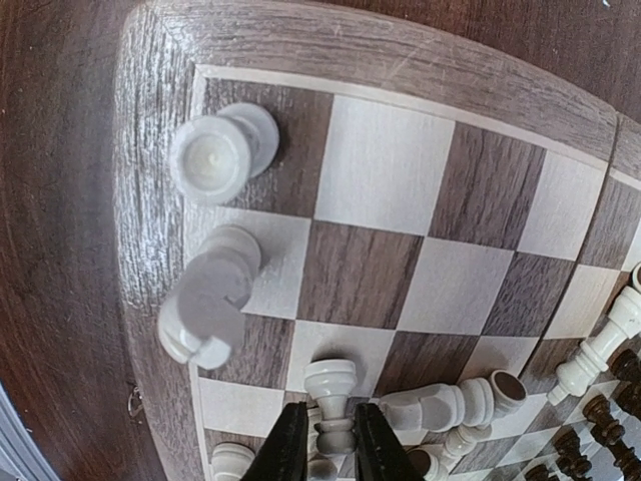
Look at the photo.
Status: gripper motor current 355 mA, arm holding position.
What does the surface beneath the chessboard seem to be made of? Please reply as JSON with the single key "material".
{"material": "wood"}

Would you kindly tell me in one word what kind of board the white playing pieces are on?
Chessboard

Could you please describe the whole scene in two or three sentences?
A chessboard with light and dark squares lies on a dark brown wooden surface, seen from above. Two white chess pieces stand near its left edge, while other white pieces and some dark ones lie toward the bottom and right. The dark tips of a gripper reach in from the bottom of the view, close to a white piece.

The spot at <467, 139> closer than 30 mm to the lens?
no

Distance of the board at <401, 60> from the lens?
That's 69 mm.

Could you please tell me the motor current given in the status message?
355 mA

